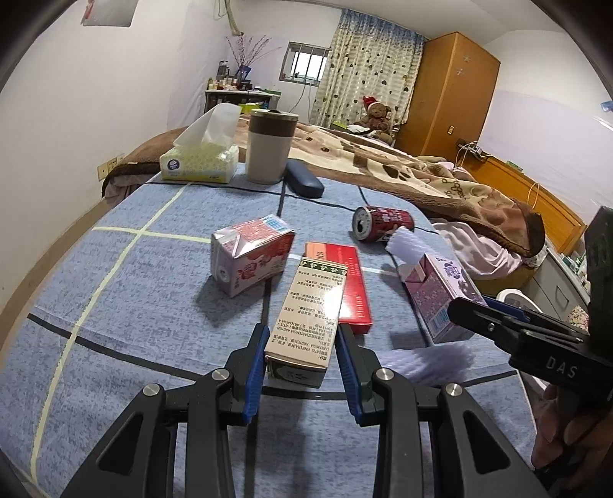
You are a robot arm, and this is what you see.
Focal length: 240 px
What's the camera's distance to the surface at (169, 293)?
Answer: 7.5 inches.
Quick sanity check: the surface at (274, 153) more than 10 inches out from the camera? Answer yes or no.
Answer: Yes.
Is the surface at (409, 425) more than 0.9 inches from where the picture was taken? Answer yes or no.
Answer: Yes.
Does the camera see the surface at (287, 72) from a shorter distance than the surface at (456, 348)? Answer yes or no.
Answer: No.
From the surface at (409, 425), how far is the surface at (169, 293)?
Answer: 8.2 inches.
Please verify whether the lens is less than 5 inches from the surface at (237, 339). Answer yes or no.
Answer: No.
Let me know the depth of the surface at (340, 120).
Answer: 90.5 inches.
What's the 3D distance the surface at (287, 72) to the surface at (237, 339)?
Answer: 115.6 inches.
